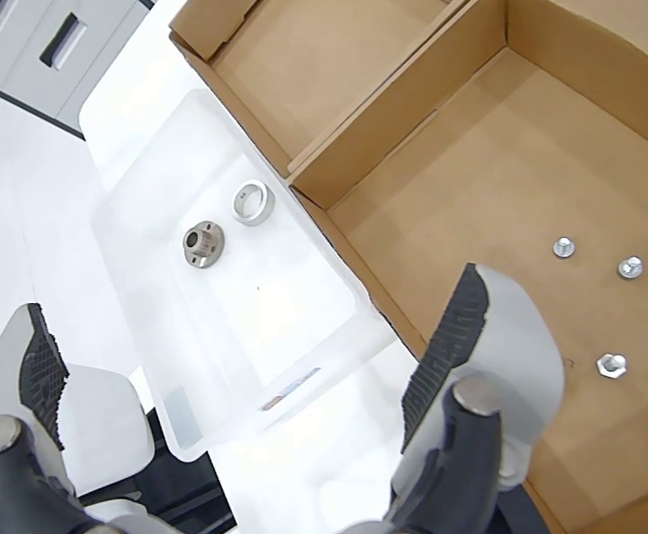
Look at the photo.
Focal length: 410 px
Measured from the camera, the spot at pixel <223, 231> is 459 millimetres away.
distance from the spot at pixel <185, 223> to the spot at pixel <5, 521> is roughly 470 millimetres
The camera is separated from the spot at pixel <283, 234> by 422 millimetres.
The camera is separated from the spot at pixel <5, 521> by 56 millimetres.
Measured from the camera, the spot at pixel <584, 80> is 313 millimetres away.
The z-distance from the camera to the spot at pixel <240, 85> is 507 millimetres.
